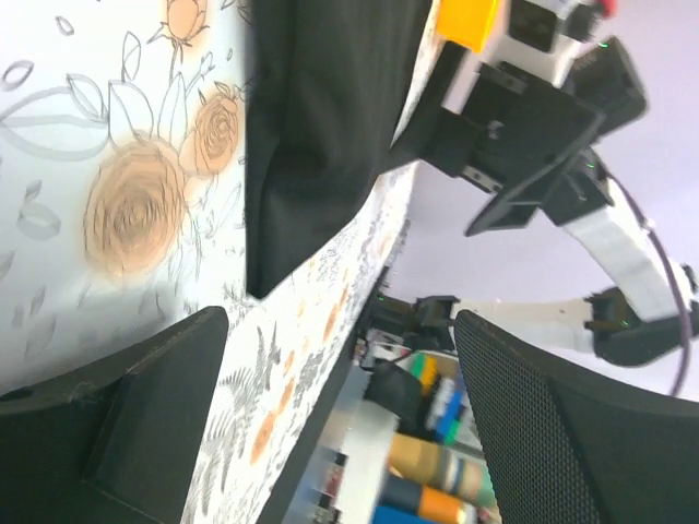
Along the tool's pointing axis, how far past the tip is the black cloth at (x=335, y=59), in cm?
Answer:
7.3
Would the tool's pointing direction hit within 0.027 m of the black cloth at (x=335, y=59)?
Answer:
No.
